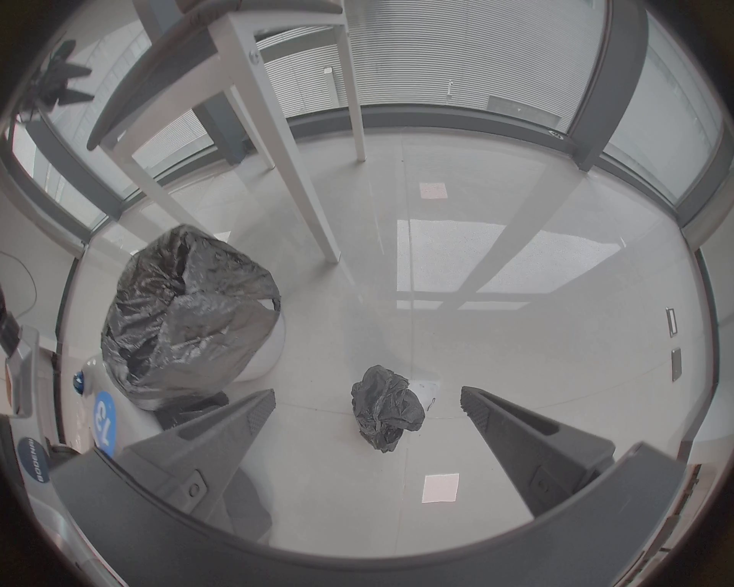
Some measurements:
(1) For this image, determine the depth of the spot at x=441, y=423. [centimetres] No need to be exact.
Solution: 29 centimetres
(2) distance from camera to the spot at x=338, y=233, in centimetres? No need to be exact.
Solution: 44 centimetres
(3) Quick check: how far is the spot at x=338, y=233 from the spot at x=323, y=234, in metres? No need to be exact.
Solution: 0.11 metres
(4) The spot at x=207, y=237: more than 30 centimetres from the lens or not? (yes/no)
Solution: No
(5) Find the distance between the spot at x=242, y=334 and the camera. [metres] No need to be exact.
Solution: 0.20 metres
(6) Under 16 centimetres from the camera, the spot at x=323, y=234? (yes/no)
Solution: No
